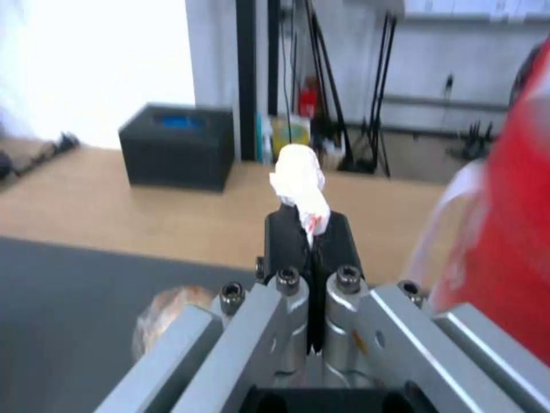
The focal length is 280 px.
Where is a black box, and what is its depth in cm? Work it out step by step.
Pixel: (175, 145)
Edges: (120, 142), (234, 150)
Size in pixels = √((234 - 120)² + (150 - 142)²) = 114 px
Real size ≈ 22.6 cm
Depth = focal length × real size / size in pixels = 280 × 22.6 / 114 = 55.5 cm
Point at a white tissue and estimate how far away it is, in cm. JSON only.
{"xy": [297, 179], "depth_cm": 12.3}
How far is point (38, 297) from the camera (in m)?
0.40
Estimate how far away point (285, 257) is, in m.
0.11
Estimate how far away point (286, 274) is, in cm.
9.6
